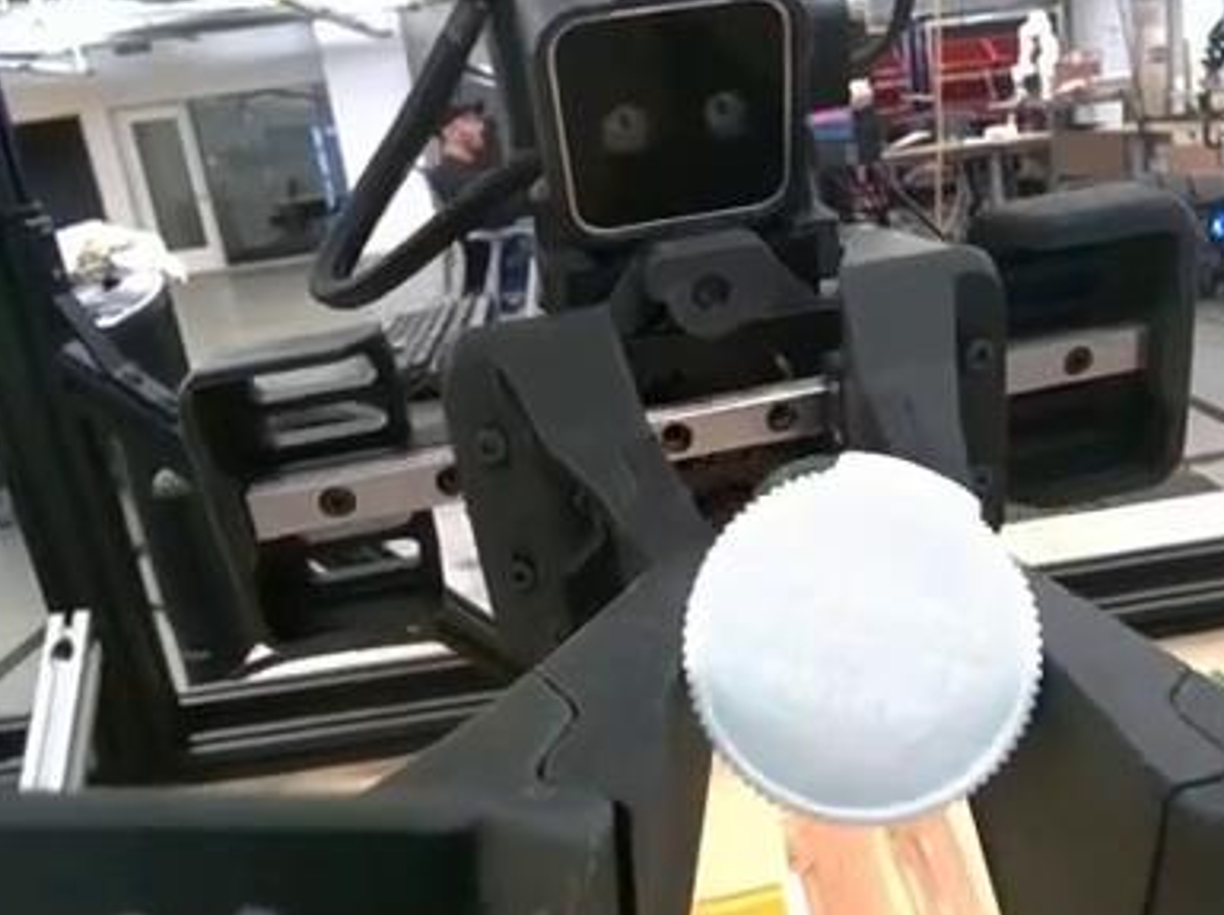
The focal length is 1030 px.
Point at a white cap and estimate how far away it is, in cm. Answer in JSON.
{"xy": [863, 659], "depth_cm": 7.6}
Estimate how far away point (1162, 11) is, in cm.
466.5
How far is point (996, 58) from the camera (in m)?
4.641
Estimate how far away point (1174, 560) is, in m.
0.625
